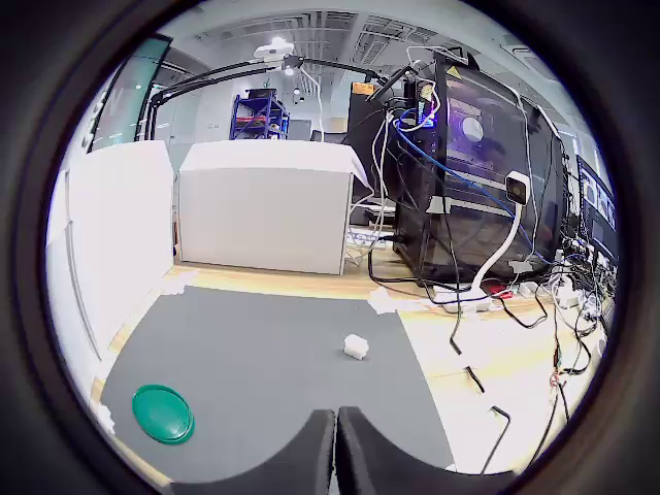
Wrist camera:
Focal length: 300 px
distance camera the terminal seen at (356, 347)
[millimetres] around 329 mm
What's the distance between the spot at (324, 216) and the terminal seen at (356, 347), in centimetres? around 25.7 cm
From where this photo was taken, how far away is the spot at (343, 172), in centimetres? around 48.1 cm
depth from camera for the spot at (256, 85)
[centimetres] around 441.8 cm
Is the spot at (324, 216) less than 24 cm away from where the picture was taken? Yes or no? no
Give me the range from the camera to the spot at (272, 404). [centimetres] around 24.5 cm
